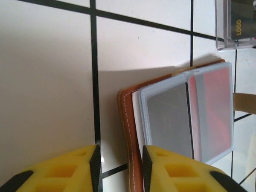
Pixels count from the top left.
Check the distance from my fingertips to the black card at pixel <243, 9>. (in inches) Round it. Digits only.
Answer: 8
